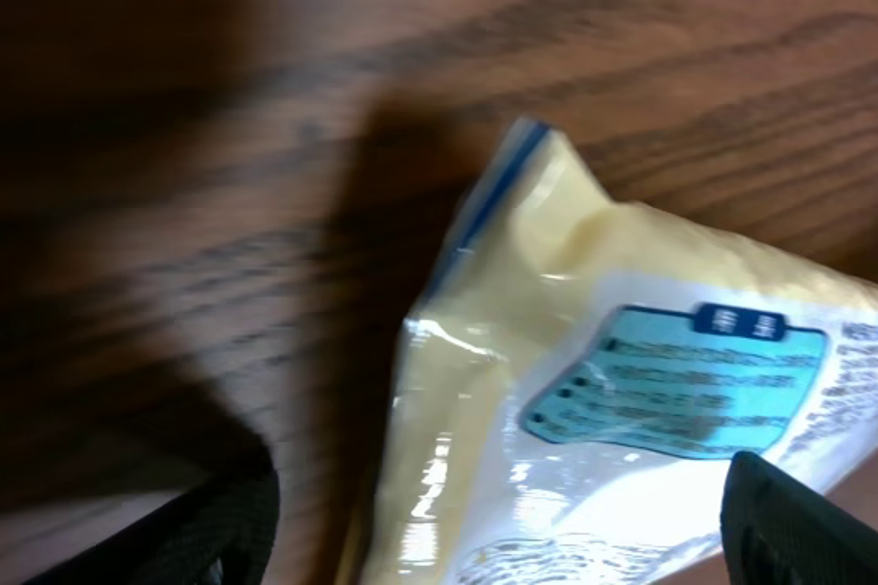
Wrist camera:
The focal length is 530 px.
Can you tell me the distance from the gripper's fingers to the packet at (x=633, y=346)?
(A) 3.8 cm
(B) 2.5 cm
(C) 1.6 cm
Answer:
(A)
